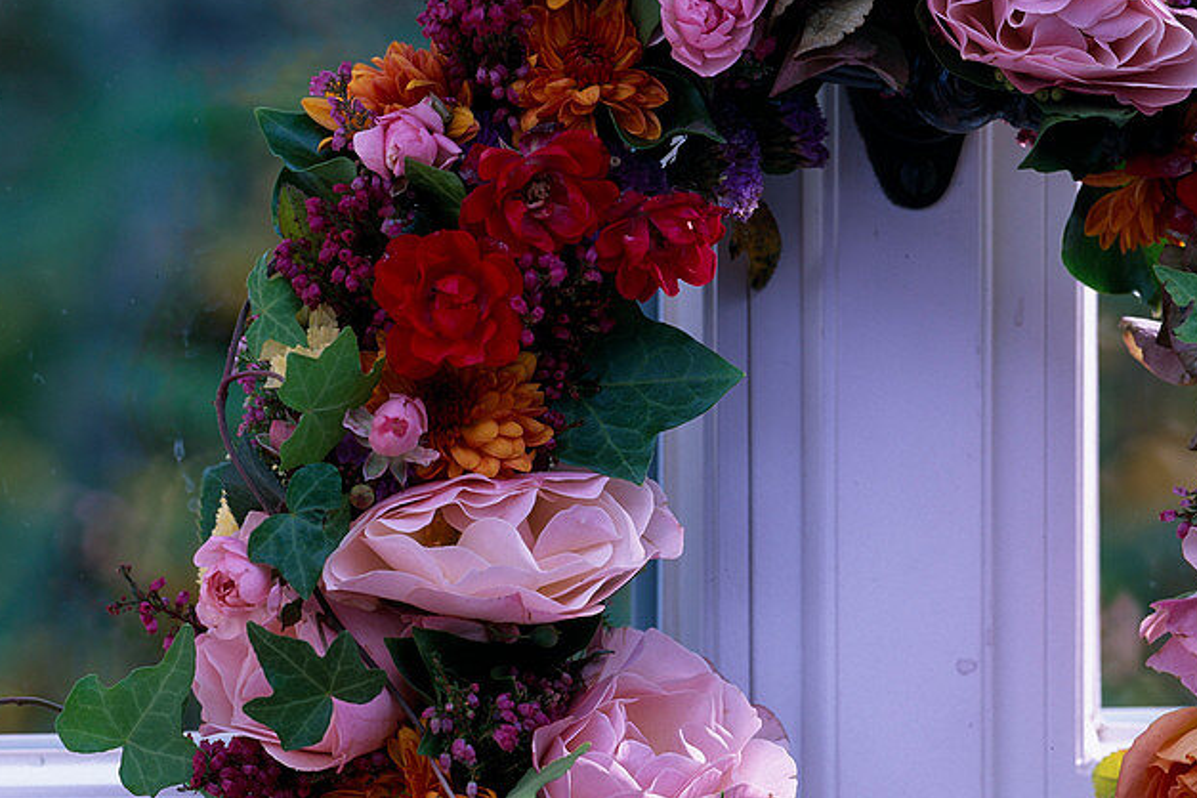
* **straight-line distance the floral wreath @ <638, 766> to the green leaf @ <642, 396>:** 8.4 centimeters.
